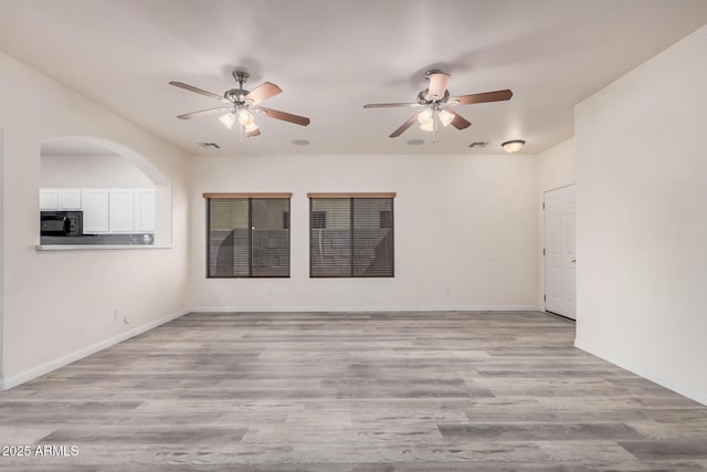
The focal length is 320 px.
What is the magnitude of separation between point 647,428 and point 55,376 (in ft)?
15.0

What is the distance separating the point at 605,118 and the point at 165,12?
3916 mm

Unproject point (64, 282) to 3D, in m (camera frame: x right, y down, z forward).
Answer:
(-2.81, 0.45, 3.12)

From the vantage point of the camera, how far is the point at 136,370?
2969 mm

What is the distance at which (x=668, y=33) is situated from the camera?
2.36 metres

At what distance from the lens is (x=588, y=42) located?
8.00ft

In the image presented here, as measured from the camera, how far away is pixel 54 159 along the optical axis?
222 inches

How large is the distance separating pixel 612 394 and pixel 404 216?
12.1ft

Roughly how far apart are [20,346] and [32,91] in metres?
2.19

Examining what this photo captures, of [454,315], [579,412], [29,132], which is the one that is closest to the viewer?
[579,412]

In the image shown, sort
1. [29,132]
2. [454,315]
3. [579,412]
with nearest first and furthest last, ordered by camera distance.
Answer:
[579,412], [29,132], [454,315]

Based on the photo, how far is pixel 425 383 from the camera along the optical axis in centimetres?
270

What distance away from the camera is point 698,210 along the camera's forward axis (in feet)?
7.74

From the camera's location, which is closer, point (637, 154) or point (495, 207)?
point (637, 154)

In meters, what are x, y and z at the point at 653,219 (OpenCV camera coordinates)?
(2.53, -0.14, 2.70)

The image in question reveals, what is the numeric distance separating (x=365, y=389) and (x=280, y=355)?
1195 mm

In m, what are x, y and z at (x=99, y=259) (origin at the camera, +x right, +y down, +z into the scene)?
(-2.84, 0.26, 3.59)

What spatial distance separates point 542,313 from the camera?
5395 mm

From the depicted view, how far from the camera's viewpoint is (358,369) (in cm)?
299

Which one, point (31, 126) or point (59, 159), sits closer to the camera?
point (31, 126)

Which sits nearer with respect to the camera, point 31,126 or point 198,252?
point 31,126

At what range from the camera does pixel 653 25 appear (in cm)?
226

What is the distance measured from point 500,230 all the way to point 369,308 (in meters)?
2.69
